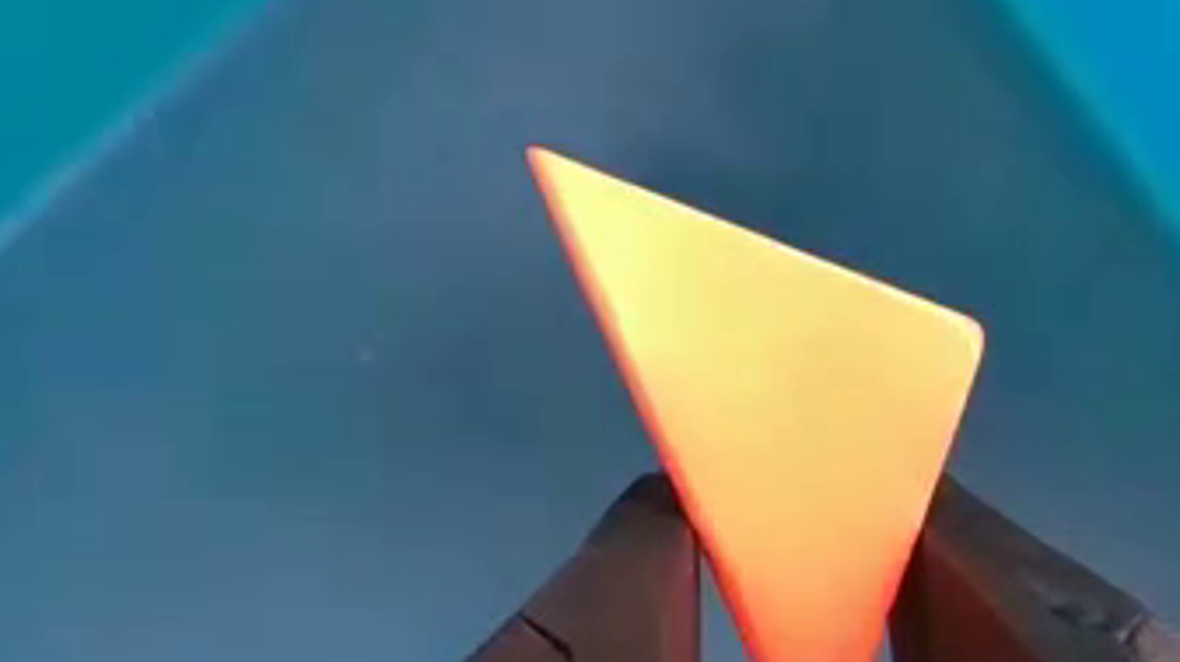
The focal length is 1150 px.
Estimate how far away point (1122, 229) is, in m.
0.134
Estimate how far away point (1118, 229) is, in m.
0.134
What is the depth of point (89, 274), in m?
0.141
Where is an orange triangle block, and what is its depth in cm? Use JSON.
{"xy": [796, 366], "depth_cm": 9.9}
